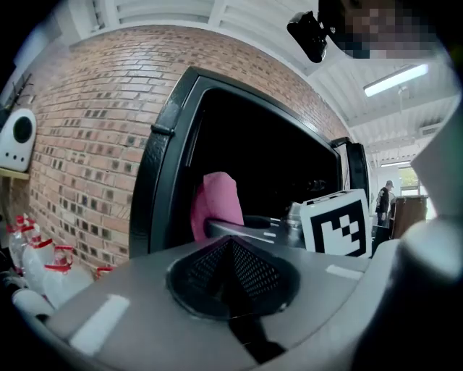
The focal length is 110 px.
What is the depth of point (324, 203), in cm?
6.8
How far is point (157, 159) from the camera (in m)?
0.081
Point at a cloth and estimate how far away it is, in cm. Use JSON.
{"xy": [216, 206], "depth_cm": 14.2}
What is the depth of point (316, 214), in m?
0.069
